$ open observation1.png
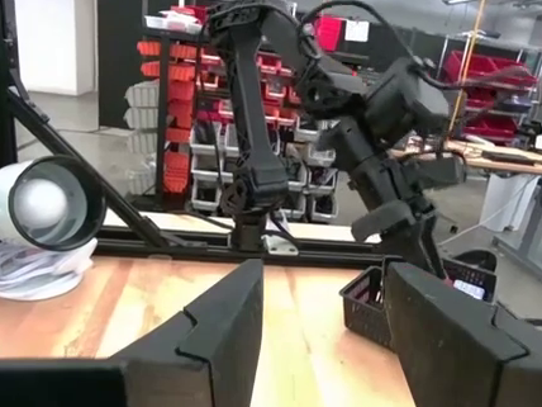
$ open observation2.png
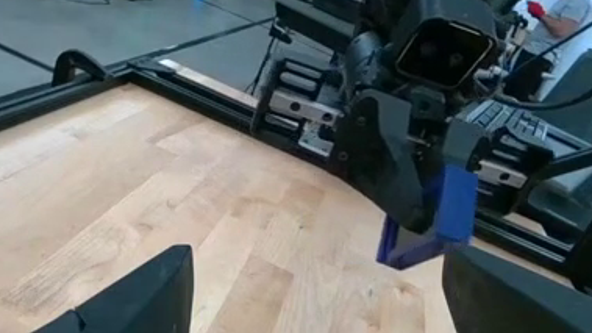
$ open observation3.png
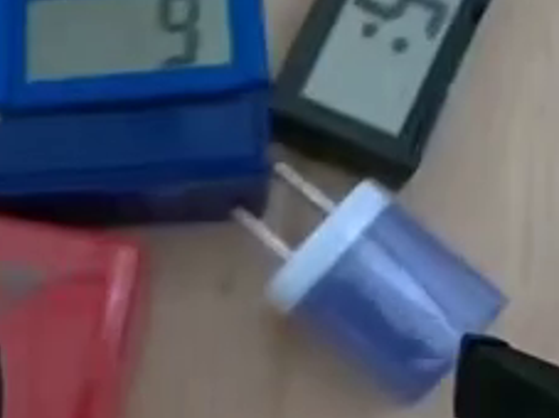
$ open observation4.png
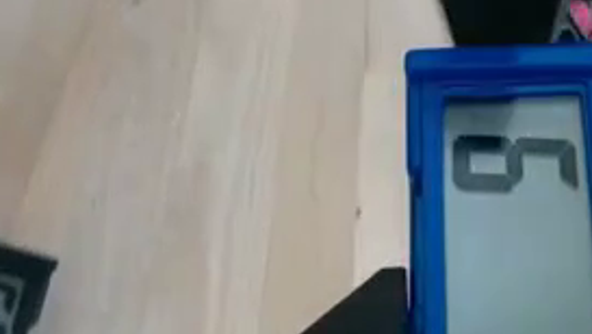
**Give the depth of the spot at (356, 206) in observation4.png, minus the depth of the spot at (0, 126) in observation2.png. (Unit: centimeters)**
-17.3 centimeters.

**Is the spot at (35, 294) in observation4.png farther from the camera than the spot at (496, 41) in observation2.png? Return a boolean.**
False

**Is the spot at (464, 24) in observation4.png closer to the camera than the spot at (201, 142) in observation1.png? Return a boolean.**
True

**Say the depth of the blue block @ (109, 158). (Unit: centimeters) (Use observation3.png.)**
14.7 centimeters.

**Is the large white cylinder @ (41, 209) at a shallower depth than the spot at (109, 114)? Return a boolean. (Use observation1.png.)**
True

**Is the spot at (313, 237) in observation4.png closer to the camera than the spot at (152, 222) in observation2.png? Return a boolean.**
True

